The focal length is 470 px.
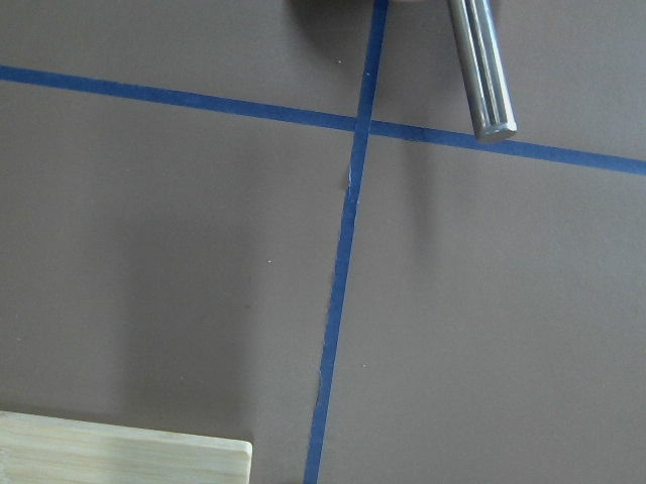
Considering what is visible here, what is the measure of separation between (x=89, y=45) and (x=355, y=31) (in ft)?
0.609

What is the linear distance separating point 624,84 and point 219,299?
1.086 feet

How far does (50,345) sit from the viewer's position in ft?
1.086

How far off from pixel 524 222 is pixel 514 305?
6.1 cm

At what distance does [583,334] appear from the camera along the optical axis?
1.125 ft

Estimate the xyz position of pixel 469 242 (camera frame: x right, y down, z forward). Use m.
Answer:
(0.105, 0.001, 0.337)

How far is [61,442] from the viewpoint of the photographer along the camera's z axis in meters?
0.320

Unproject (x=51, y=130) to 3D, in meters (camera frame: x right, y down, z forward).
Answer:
(-0.190, -0.077, 0.325)

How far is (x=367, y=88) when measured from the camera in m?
0.330

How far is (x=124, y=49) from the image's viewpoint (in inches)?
12.76

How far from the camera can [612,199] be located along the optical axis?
33.9 cm

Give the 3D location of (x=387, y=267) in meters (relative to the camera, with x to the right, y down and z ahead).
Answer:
(0.045, 0.020, 0.336)

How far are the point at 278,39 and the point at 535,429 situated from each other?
0.338 meters

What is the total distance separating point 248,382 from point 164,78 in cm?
22.4

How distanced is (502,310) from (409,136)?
143mm

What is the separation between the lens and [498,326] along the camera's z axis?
1.117 ft

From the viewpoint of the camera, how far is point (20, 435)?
1.046ft

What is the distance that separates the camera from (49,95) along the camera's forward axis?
324mm
